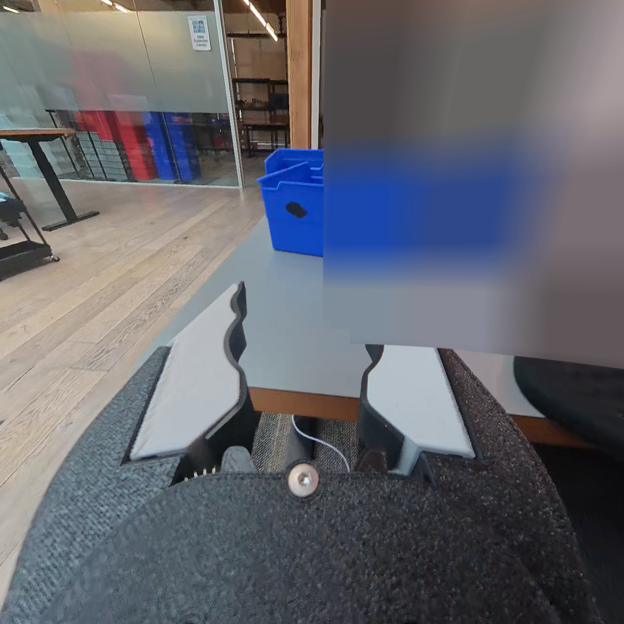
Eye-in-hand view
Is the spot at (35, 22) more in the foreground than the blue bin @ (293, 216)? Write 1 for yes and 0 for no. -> 0
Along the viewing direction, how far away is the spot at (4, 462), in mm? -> 779 millimetres
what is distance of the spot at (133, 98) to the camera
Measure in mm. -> 3501 millimetres
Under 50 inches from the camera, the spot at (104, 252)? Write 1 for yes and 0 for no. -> 0
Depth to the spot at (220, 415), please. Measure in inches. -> 2.7 inches
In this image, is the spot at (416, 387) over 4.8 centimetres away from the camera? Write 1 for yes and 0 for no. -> 1
